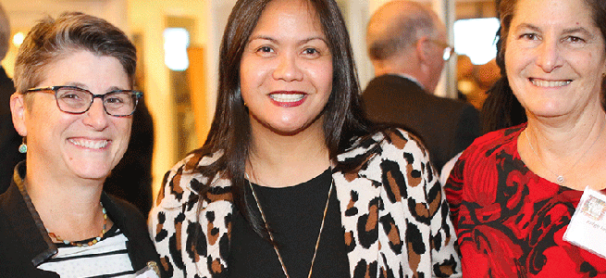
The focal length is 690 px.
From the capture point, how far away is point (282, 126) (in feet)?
6.64

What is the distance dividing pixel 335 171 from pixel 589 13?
83 centimetres

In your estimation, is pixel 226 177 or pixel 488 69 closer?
pixel 226 177

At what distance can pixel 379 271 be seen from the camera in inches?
76.4

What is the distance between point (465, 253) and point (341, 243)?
0.36m

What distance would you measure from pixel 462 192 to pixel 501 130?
0.81 feet

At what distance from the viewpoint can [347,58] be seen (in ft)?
6.96

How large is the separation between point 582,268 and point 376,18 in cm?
269

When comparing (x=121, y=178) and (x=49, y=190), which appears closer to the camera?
(x=49, y=190)

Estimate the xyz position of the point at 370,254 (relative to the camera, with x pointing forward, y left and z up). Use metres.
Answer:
(1.95, -0.19, -0.33)

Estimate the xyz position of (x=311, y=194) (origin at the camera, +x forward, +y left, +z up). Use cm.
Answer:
(210, -3, -17)

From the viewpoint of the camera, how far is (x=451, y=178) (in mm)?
2183

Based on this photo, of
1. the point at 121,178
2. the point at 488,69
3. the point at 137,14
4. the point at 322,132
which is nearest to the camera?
the point at 322,132

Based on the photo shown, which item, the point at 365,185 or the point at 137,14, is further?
the point at 137,14

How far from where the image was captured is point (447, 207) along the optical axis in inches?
83.0

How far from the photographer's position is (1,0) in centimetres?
694

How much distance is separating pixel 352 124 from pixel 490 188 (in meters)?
0.48

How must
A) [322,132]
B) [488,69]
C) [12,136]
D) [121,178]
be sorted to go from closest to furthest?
[322,132] → [12,136] → [121,178] → [488,69]

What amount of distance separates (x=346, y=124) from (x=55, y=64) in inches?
35.6

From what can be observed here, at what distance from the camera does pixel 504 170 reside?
6.54ft

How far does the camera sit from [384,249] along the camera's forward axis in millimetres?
1967

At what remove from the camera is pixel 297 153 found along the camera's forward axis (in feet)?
7.07

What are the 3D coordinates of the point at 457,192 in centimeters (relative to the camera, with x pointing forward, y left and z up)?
(213, -48, -16)
